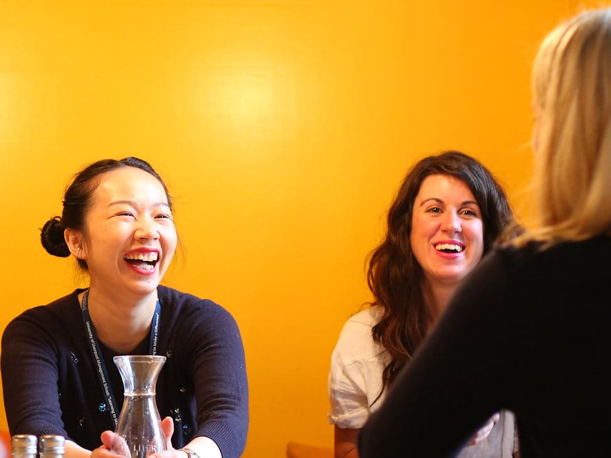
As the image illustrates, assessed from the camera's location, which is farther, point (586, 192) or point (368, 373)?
point (368, 373)

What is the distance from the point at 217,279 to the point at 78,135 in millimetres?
633

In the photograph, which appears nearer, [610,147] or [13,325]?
[610,147]

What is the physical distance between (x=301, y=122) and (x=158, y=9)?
583 mm

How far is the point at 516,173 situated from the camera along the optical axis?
374 centimetres

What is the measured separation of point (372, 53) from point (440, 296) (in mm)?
1043

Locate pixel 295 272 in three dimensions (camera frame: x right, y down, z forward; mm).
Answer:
(-34, 140, 3617)

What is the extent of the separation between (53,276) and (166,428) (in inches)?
66.4

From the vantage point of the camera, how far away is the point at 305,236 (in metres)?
3.63

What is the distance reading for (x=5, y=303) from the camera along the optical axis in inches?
137

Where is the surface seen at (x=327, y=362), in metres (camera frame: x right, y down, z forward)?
(0.07, 0.42, 3.60)

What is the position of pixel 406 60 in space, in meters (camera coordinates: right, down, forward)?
(0.32, -0.54, 3.72)

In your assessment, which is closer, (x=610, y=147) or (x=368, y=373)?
(x=610, y=147)

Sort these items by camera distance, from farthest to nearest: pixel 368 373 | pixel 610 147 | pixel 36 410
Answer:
pixel 368 373
pixel 36 410
pixel 610 147

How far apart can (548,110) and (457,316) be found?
13.9 inches

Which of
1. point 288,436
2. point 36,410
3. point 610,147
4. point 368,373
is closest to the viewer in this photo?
point 610,147

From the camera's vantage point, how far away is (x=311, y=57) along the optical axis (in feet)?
12.1

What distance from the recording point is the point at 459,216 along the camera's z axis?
296 centimetres

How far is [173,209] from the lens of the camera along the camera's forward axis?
339 centimetres

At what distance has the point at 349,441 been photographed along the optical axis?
2919 millimetres

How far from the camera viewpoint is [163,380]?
269 centimetres

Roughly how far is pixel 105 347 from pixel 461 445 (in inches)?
55.6

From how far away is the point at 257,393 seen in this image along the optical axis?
3.56 meters
